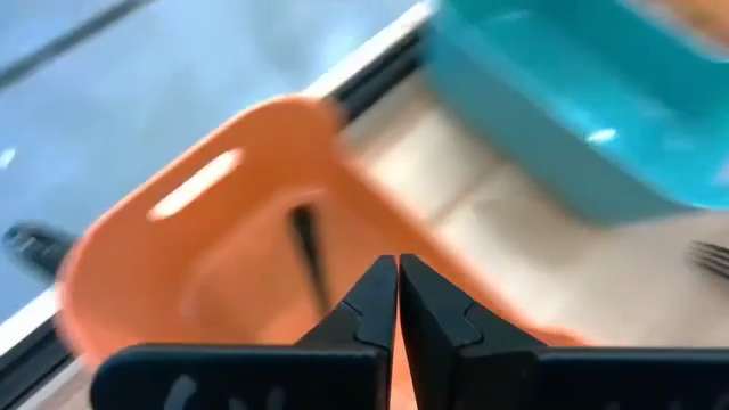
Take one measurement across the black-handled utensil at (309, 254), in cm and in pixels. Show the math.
Real span ≈ 6.3 cm
Edge pixels: (300, 206), (319, 308)
Span in the image = √((319 - 300)² + (308 - 206)²) = 104 px
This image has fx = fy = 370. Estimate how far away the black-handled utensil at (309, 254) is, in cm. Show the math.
Distance = focal length · real span / span in the image = 370 · 6.3 / 104 = 22.4 cm
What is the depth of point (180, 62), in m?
1.108
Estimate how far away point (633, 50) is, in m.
0.260
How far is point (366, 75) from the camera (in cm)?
25.4
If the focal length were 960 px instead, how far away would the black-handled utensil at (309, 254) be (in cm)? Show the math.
Distance = focal length · real span / span in the image = 960 · 6.3 / 104 = 58.2 cm
